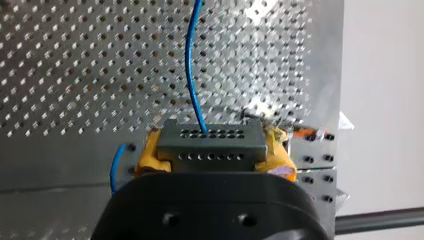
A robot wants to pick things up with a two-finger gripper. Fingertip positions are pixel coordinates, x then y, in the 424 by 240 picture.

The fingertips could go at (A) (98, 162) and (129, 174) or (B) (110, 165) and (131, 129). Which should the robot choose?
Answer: A

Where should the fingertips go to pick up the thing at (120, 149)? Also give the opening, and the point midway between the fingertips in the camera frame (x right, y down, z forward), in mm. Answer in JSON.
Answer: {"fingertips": [[97, 162], [131, 172]], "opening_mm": 44, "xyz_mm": [-121, 56, 377]}

